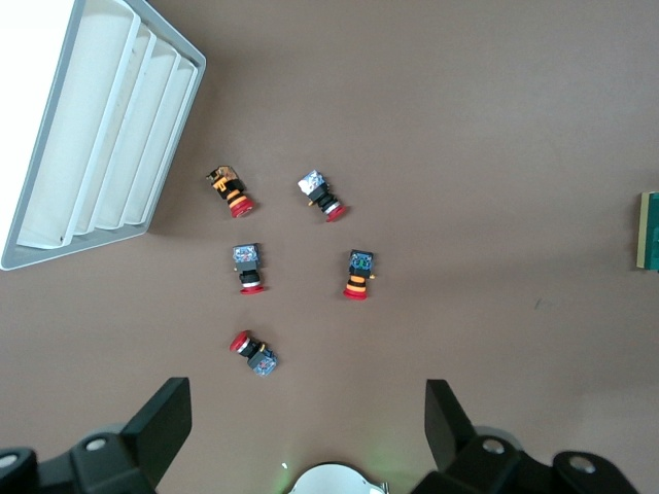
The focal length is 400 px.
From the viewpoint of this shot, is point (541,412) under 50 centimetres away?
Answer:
no
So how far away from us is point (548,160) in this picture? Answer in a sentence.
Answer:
The image puts point (548,160) at a depth of 61.6 centimetres.
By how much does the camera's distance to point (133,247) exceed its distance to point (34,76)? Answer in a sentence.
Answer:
Taking point (34,76) as the reference, point (133,247) is farther away by 31.6 centimetres.
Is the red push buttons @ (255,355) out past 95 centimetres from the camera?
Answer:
no
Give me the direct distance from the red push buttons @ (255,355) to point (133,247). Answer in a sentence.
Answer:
distance from the red push buttons @ (255,355) to point (133,247) is roughly 26.6 centimetres
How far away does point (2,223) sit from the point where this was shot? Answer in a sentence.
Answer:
Looking through the camera, point (2,223) is about 35.1 centimetres away.
